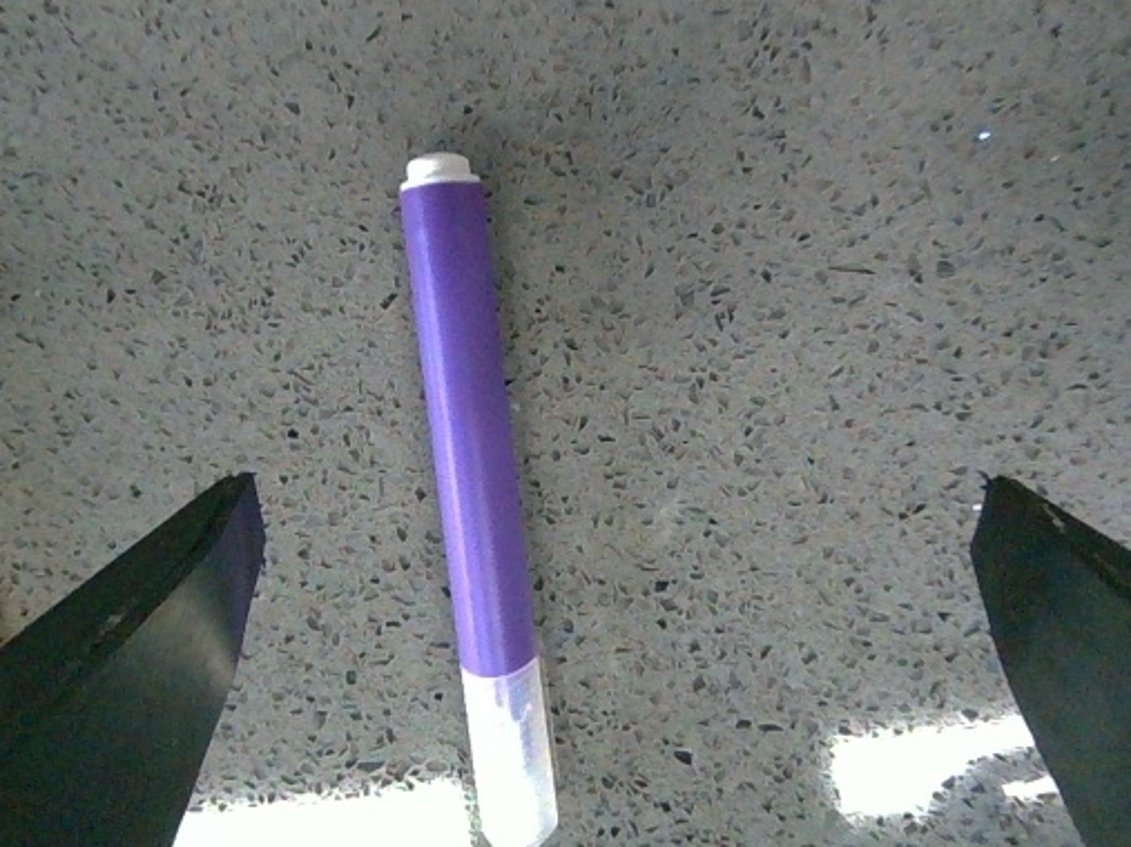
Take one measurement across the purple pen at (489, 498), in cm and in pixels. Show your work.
True size ≈ 1.5 cm
Edges: (441, 505), (521, 495)
Apparent size = sqrt((521 - 441)^2 + (505 - 495)^2) = 81 px
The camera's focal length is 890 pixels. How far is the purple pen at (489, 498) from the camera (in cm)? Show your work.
Distance from the camera = focal length * true size / apparent size = 890 * 1.5 / 81 = 16.5 cm
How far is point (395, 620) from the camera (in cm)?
17.6
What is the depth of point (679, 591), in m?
0.172
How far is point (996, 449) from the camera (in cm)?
16.6
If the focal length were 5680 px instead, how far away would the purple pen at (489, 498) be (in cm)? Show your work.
Distance from the camera = focal length * true size / apparent size = 5680 * 1.5 / 81 = 105.2 cm
